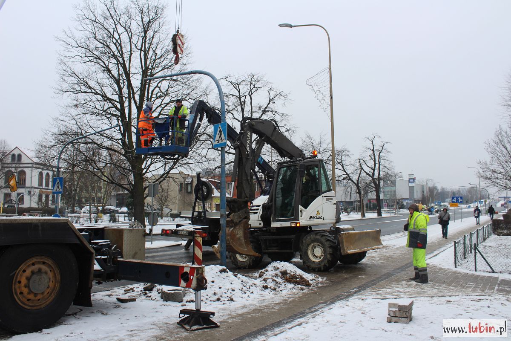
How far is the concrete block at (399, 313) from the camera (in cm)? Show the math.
Endpoints: (387, 312), (411, 314)
Physical span: about 33.5 cm
Apparent span = sqrt((411 - 387)^2 + (314 - 312)^2) = 24 px
Focal length: about 400 px
Distance from the camera = focal length * physical span / apparent span = 400 * 33.5 / 24 = 558.3 cm
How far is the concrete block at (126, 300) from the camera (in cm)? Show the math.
Endpoints: (116, 299), (136, 299)
Physical span: about 35.1 cm
Apparent span = 136 - 116 = 20 px
Distance from the camera = focal length * physical span / apparent span = 400 * 35.1 / 20 = 702.0 cm
